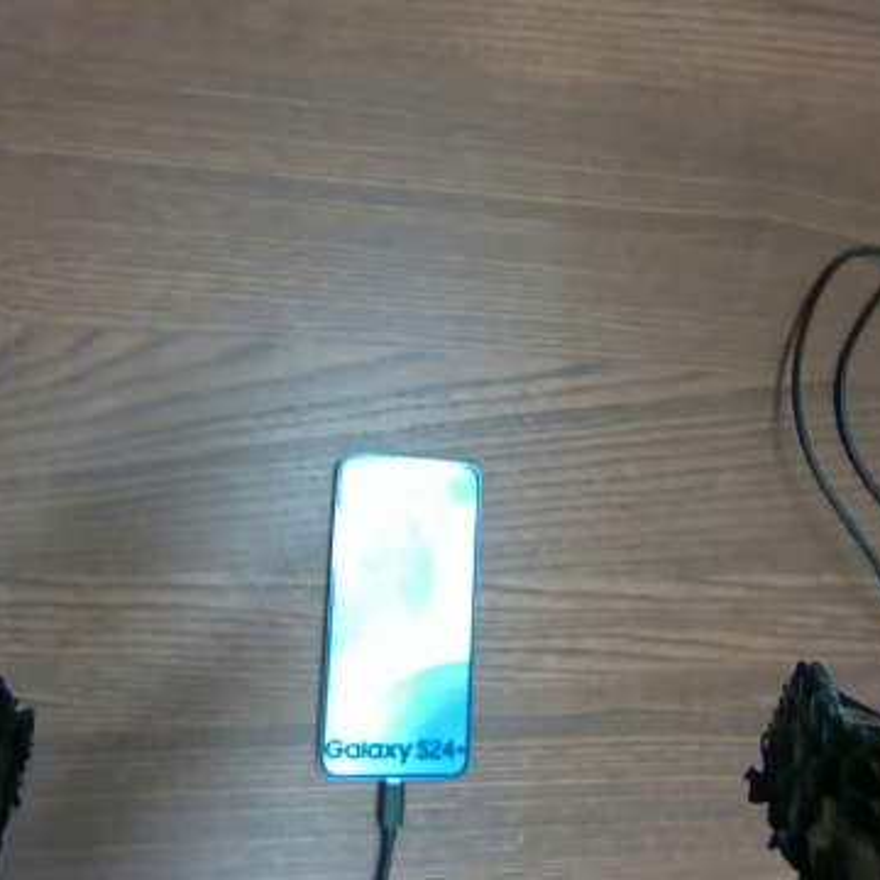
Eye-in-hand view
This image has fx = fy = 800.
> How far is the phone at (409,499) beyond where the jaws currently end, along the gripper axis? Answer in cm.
Around 28.5 cm
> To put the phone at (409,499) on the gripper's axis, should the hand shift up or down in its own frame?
Down
